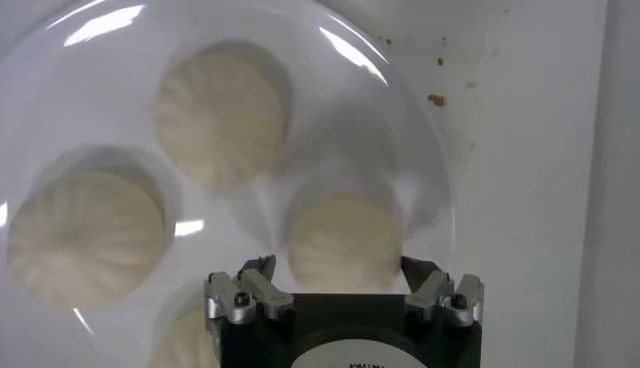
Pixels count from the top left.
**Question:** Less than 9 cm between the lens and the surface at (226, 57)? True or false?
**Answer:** false

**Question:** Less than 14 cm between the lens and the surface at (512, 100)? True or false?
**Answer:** false

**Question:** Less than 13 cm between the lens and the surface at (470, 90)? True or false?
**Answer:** false

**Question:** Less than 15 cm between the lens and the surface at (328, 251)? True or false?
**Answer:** false

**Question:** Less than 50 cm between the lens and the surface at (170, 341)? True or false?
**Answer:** true

